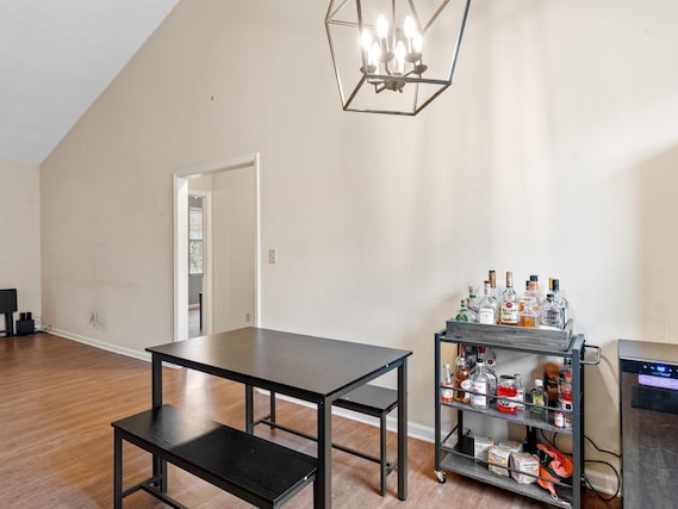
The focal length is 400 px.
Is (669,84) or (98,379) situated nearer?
(669,84)

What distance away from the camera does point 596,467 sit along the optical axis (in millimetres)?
2047

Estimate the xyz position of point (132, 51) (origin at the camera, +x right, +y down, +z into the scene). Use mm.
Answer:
(-2350, -2307, 4547)

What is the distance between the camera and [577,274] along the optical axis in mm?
2080

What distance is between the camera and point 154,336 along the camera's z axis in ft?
14.1

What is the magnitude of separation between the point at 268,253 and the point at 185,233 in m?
1.28

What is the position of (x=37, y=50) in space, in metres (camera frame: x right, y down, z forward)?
(-3.17, -2.14, 4.20)

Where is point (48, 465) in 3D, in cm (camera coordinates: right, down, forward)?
(-166, 120, 227)

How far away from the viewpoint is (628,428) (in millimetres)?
1604

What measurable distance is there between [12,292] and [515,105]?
659 centimetres

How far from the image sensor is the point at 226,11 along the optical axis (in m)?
3.65

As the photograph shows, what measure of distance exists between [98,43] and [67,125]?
154 centimetres

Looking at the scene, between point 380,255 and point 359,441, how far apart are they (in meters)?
1.21

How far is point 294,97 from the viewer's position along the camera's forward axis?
315 cm

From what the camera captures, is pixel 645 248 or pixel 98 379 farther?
pixel 98 379

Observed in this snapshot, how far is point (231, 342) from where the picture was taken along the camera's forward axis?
211 centimetres

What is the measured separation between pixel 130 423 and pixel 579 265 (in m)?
2.32

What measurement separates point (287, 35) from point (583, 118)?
2.28 m

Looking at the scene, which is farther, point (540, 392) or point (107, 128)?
point (107, 128)

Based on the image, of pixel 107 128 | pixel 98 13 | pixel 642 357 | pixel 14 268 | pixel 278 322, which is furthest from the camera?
pixel 14 268

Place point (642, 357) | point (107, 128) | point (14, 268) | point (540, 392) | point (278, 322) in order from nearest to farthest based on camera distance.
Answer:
point (642, 357), point (540, 392), point (278, 322), point (107, 128), point (14, 268)

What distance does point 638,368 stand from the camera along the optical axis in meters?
1.60

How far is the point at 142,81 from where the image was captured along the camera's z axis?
4.47 m
